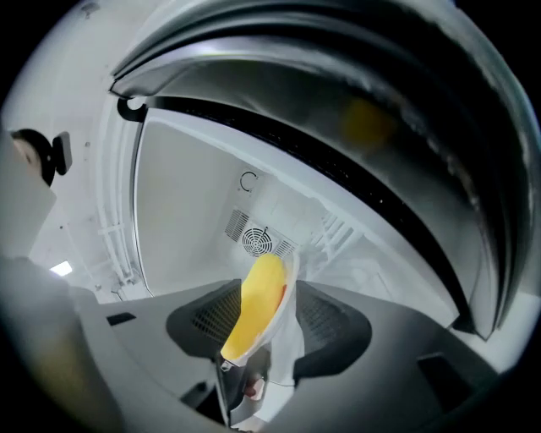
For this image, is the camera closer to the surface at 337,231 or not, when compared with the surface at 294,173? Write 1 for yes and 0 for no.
0

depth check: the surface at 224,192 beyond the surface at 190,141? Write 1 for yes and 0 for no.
1

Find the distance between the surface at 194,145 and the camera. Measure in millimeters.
159 mm

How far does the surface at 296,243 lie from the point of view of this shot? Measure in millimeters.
294 mm

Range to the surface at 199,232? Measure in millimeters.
305 mm

